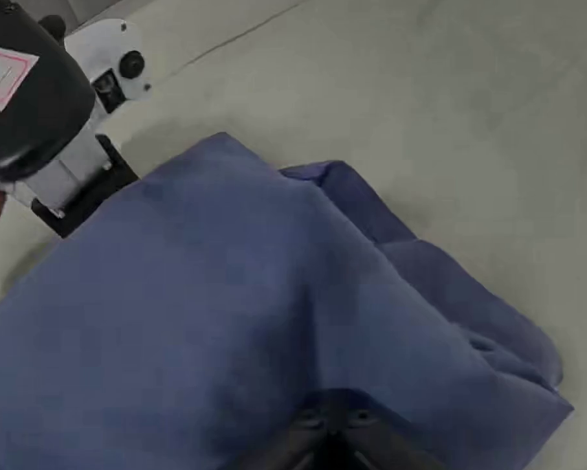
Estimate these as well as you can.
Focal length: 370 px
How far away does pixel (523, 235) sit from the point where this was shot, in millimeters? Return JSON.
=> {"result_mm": 147}
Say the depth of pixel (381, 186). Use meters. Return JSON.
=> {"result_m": 0.183}
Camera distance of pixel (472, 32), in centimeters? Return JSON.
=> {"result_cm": 25.3}
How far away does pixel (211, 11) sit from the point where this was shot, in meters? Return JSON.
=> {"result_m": 0.402}
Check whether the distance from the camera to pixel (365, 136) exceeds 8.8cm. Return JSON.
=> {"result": true}
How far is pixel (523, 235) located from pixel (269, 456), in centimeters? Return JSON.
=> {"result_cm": 14.3}
